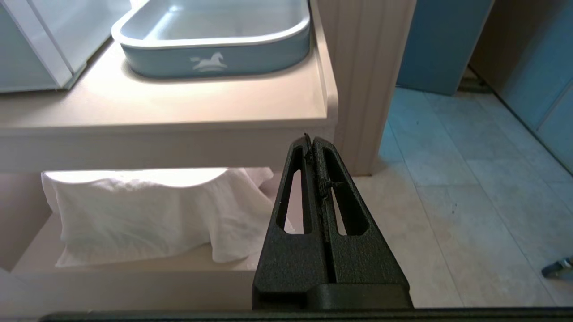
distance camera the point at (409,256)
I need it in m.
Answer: I'd say 1.171 m.
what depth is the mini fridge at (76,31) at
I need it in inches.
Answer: That's 19.8 in.
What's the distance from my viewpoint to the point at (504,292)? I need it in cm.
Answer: That's 108.3 cm.
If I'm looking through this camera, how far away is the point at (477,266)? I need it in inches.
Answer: Looks like 44.9 in.
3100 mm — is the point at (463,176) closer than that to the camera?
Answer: Yes.
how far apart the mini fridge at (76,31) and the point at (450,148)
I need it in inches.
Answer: My estimate is 63.7 in.
